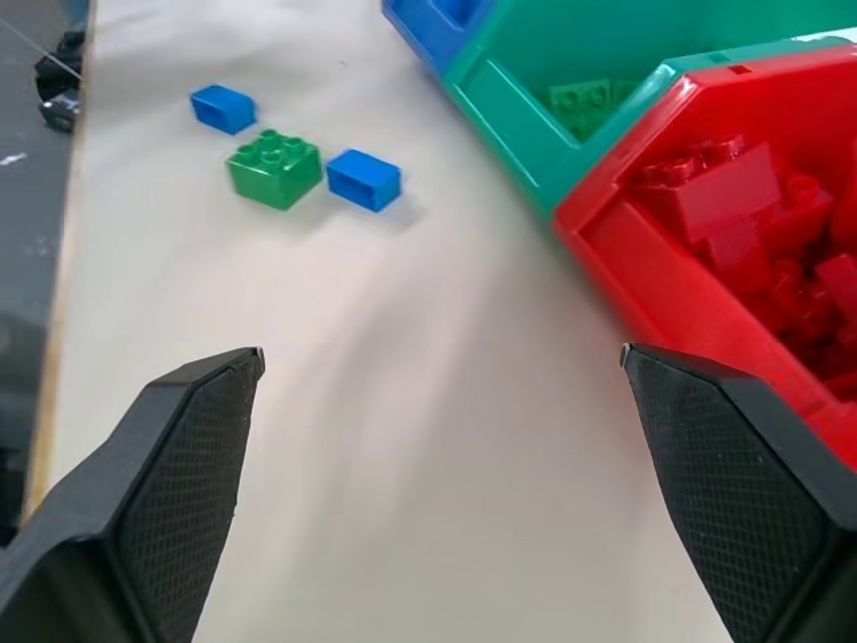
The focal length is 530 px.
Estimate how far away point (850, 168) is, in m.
0.204
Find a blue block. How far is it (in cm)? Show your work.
Pixel: (221, 107)
Edge pixels: (216, 127), (230, 89)
Apparent size = sqrt((230 - 216)^2 + (127 - 89)^2) = 40 px
Real size ≈ 2.3 cm
Distance = focal length * real size / apparent size = 530 * 2.3 / 40 = 30.5 cm
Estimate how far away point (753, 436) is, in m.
0.067
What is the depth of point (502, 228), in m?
0.246
